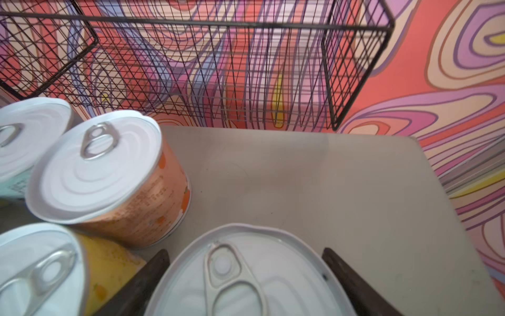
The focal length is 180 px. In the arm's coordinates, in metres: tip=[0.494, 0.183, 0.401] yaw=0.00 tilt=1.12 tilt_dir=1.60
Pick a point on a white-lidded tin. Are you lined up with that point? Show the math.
White-lidded tin: at (227, 283)
Where the gripper would land if lowered vertically: (240, 258)
Error right in the picture ≈ -0.002 m
Error up in the picture ≈ -0.013 m
Picture right, in the arm's axes = (cos(yaw), sin(yaw)) = (cos(0.00), sin(0.00)) = (1.000, 0.000)
Picture up, in the arm's axes = (-sin(yaw), cos(yaw)) = (0.000, 1.000)
Move = error right × picture right + error up × picture up = -0.002 × (1.000, 0.000) + (-0.013) × (0.000, 1.000) = (-0.002, -0.013) m
Target = tip + move = (0.494, 0.183) + (-0.002, -0.013) = (0.492, 0.170) m
Distance to move = √((-0.002)² + (-0.013)²) = 0.013 m
Lined up (within 0.02 m)? 0.013 < 0.02, so yes
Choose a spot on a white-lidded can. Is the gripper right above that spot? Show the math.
White-lidded can: at (109, 183)
Where the gripper would land if lowered vertically: (240, 258)
Error right in the picture ≈ -0.070 m
Error up in the picture ≈ 0.031 m
Picture right, in the arm's axes = (cos(yaw), sin(yaw)) = (cos(0.00), sin(0.00)) = (1.000, 0.000)
Picture up, in the arm's axes = (-sin(yaw), cos(yaw)) = (0.000, 1.000)
Move = error right × picture right + error up × picture up = -0.070 × (1.000, 0.000) + 0.031 × (0.000, 1.000) = (-0.070, 0.031) m
Target = tip + move = (0.494, 0.183) + (-0.070, 0.031) = (0.424, 0.214) m
Distance to move = √((-0.070)² + 0.031²) = 0.077 m
Lined up (within 0.02 m)? 0.077 ≥ 0.02, so no
